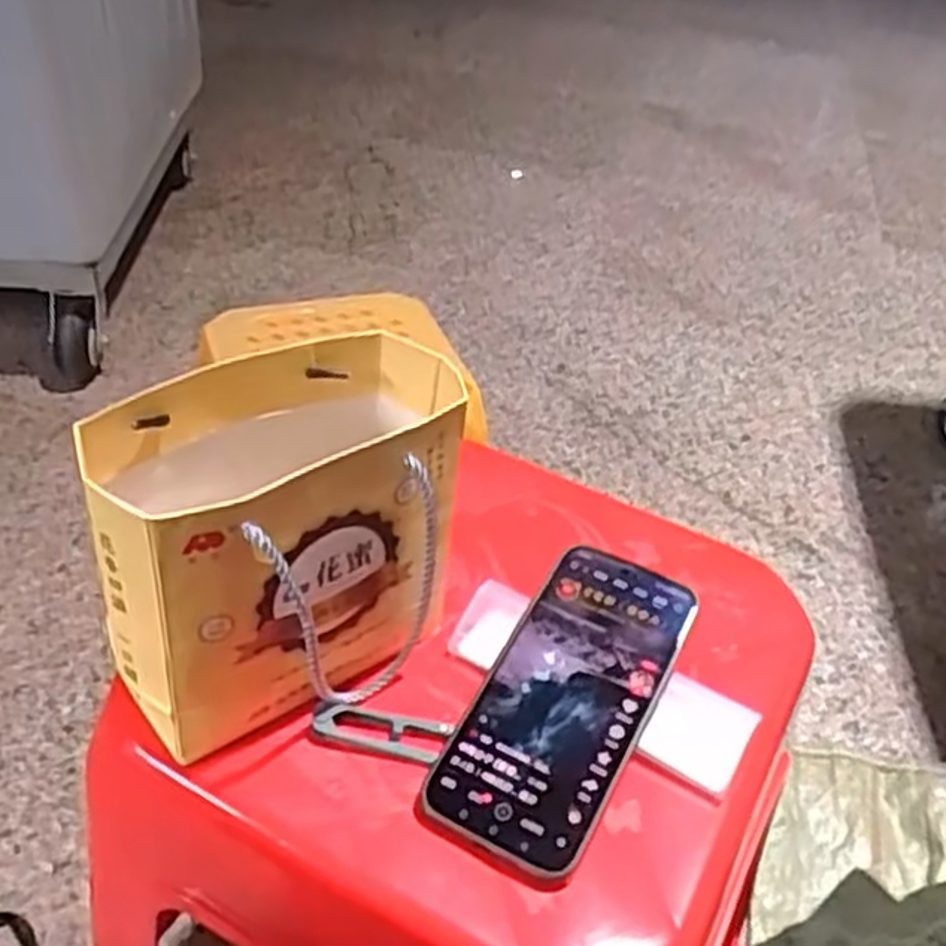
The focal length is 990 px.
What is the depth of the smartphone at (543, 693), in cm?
47.2
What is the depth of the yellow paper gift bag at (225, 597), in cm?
46.6
